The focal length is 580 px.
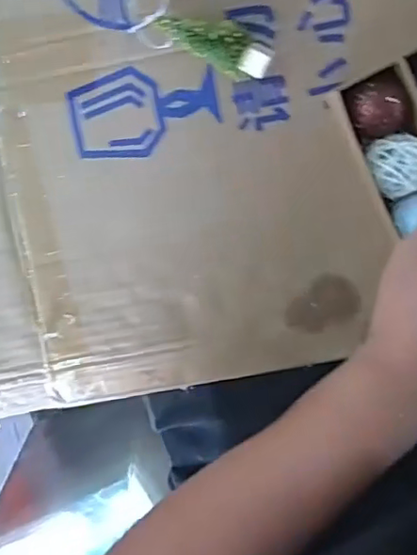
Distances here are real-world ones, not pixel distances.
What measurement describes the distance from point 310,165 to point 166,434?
249mm

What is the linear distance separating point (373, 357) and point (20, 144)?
0.857ft

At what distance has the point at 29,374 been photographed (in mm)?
419

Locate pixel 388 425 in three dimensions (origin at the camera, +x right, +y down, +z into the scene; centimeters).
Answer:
(10.0, 8.1, 34.1)

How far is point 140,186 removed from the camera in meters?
0.39

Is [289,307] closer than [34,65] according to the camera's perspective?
No

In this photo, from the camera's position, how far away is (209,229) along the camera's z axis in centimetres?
39.9

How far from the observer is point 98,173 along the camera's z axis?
38.5 centimetres

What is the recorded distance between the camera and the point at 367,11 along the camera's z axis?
36.6 centimetres

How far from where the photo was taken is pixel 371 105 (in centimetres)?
35.1

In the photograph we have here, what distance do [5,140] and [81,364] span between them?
0.17 meters

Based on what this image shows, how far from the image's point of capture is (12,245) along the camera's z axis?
1.295 feet

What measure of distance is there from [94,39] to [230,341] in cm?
22.5

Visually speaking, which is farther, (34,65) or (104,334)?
(104,334)

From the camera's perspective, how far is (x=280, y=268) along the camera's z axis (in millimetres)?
407

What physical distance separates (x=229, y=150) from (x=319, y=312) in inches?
5.06

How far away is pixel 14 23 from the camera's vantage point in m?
0.36

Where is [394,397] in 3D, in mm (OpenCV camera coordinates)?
(104, 66, 340)

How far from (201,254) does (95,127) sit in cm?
11.2

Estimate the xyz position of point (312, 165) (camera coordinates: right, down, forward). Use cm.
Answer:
(7.0, -7.7, 39.2)
